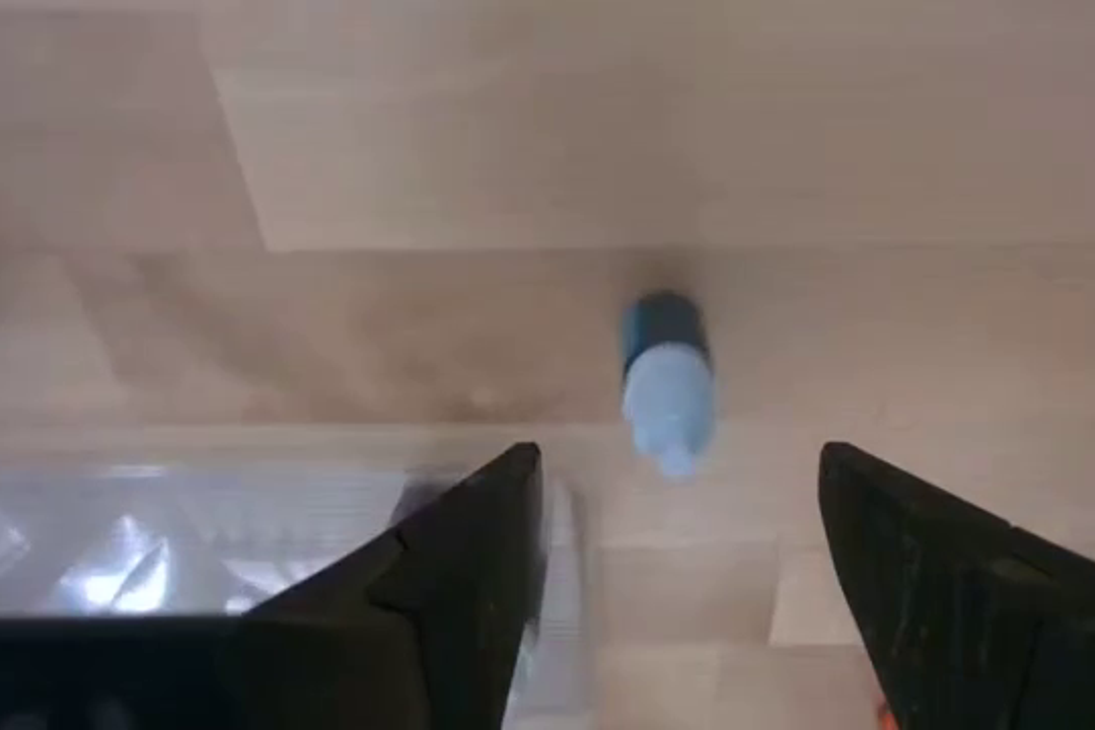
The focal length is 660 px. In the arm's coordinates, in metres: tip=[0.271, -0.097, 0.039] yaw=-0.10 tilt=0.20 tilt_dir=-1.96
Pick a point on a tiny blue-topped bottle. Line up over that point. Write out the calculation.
Tiny blue-topped bottle: pixel (664, 382)
Going straight down, the gripper lands at: (692, 415)
Offset right in the picture ≈ -0.006 m
Offset up in the picture ≈ 0.003 m
Picture right, in the arm's axes = (cos(yaw), sin(yaw)) = (cos(-0.10), sin(-0.10)) = (0.995, -0.100)
Picture up, in the arm's axes = (-sin(yaw), cos(yaw)) = (0.100, 0.995)
Move = offset right · picture right + offset up · picture up = -0.006 · (0.995, -0.100) + 0.003 · (0.100, 0.995) = (-0.006, 0.004) m
Goal = tip + move = (0.271, -0.097) + (-0.006, 0.004) = (0.265, -0.093) m
Distance to move = √((-0.006)² + 0.004²) = 0.007 m
Lined up to begin with (within 0.02 m)? 0.007 < 0.02, so yes
